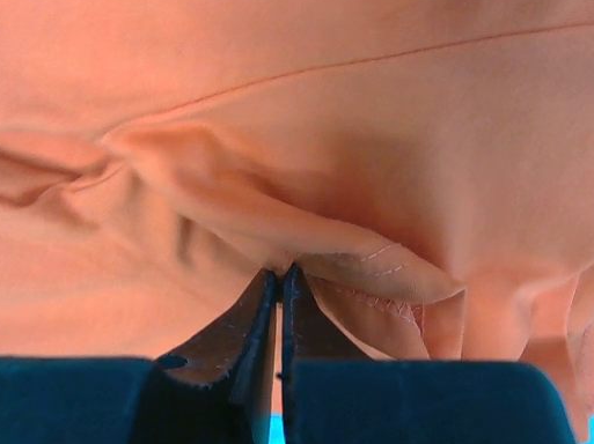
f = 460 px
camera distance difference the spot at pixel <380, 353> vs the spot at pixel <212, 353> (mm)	67
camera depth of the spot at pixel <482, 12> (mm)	108
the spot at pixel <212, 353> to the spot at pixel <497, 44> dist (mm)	98
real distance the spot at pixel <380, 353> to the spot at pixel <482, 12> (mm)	102
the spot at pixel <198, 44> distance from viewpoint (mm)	107
